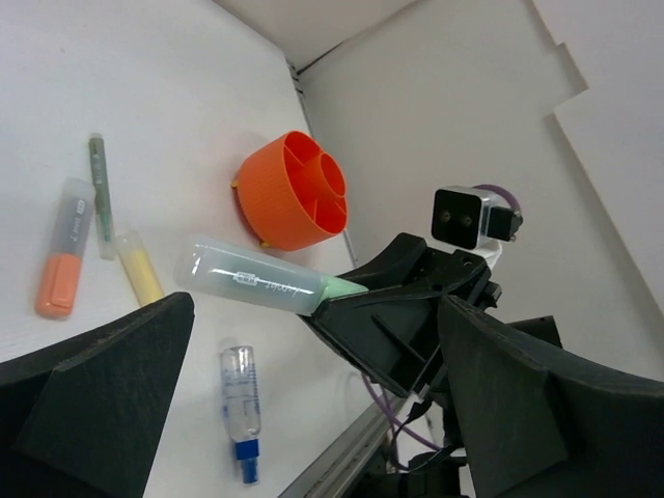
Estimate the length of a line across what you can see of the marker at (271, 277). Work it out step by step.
Physical size ≈ 2.2 cm
Edges: (264, 305), (277, 259)
Size in pixels = √((277 - 264)² + (305 - 259)²) = 48 px
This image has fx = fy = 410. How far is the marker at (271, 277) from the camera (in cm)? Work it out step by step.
Distance = focal length · physical size / size in pixels = 410 · 2.2 / 48 = 18.8 cm
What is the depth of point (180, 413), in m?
0.357
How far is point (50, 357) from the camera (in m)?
0.085
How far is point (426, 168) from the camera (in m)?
0.833
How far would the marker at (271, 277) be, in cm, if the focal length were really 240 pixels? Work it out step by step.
Distance = focal length · physical size / size in pixels = 240 · 2.2 / 48 = 11.0 cm
